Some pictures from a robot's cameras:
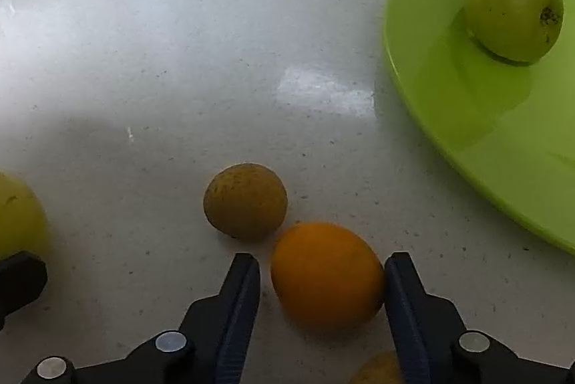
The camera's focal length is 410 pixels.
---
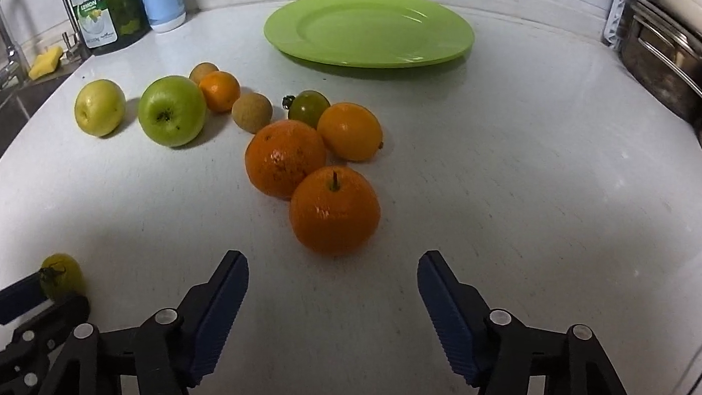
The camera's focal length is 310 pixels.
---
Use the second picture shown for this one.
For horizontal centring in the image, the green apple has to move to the right.
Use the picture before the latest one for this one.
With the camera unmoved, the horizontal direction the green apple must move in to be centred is left.
